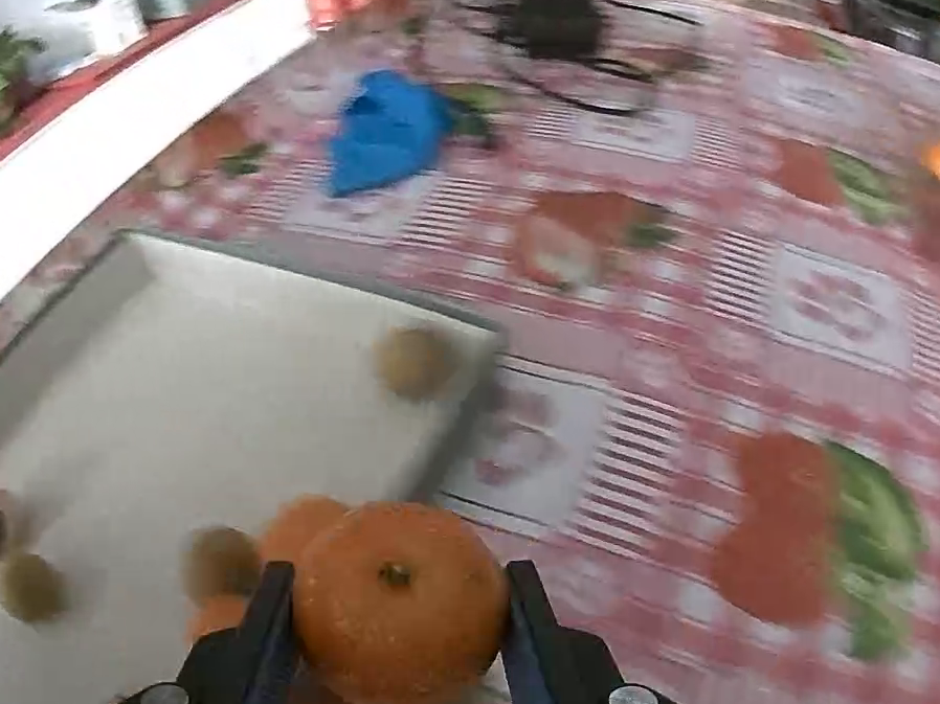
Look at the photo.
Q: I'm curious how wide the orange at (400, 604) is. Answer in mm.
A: 35
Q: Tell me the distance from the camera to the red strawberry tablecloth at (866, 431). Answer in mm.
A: 203
